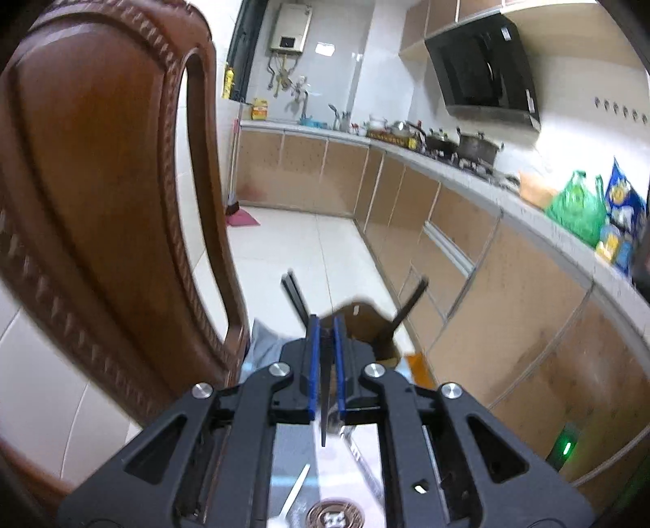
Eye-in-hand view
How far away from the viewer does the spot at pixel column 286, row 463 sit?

around 0.292 m

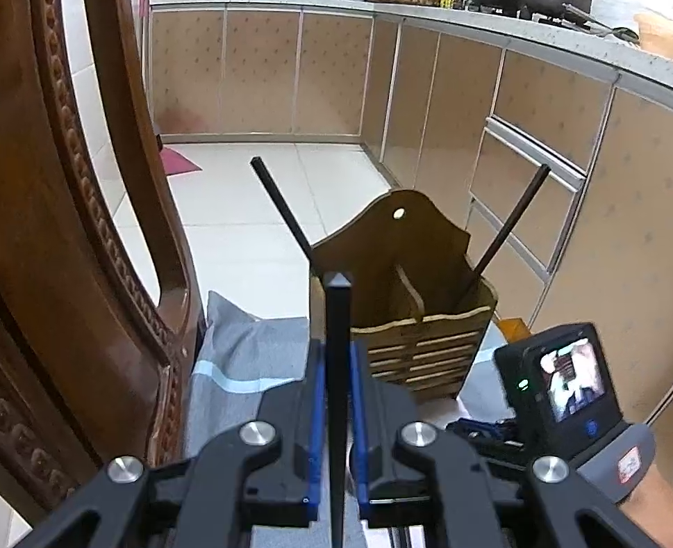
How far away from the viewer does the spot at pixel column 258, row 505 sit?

around 0.068 m

